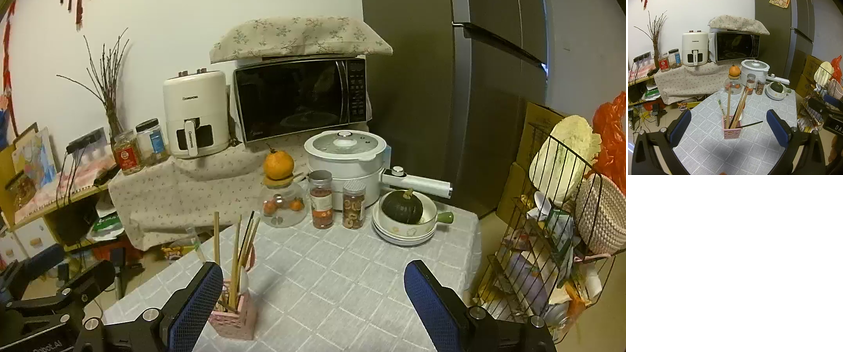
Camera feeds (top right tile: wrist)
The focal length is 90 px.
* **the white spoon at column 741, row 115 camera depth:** 34.9 cm
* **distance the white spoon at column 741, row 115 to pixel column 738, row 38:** 61.5 cm
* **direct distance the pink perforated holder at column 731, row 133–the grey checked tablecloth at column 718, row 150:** 10.5 cm
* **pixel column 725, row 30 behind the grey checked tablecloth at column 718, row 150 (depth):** 27.5 cm
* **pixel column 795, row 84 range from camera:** 106.2 cm
